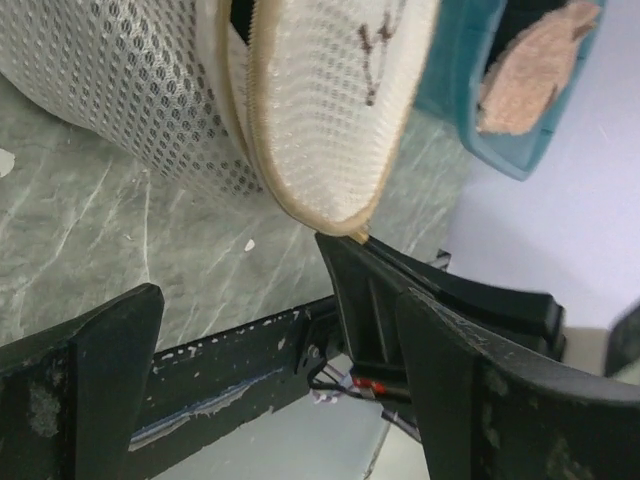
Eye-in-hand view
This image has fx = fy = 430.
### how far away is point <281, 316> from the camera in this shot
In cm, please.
39.7 centimeters

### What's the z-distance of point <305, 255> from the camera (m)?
0.389 meters

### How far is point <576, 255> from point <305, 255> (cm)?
43.4 centimeters

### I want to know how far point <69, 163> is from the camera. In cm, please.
19.8 centimeters

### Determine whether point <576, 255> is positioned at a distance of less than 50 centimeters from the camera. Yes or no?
no

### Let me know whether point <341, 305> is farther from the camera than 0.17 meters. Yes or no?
yes

